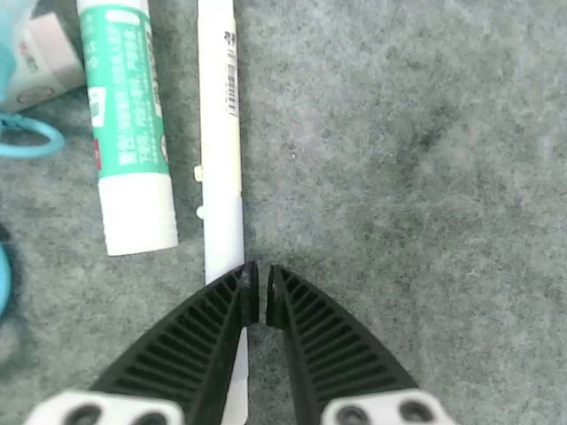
distance from camera to the spot at (460, 352)?
Options: 107 millimeters | 151 millimeters
151 millimeters
distance from camera to the spot at (299, 350)?
Options: 47 millimeters | 66 millimeters | 93 millimeters
93 millimeters
distance from camera to the spot at (430, 170)?
Options: 152 millimeters | 217 millimeters
152 millimeters
distance from camera to the spot at (195, 306)?
Options: 159 millimeters | 104 millimeters
104 millimeters
distance from camera to the spot at (484, 229)?
Options: 73 millimeters | 156 millimeters | 333 millimeters
156 millimeters
distance from camera to the spot at (494, 42)?
Options: 161 millimeters | 78 millimeters | 332 millimeters | 682 millimeters
161 millimeters
From the camera, how far is the spot at (472, 119)?
Options: 309 millimeters | 80 millimeters | 157 millimeters | 41 millimeters
157 millimeters
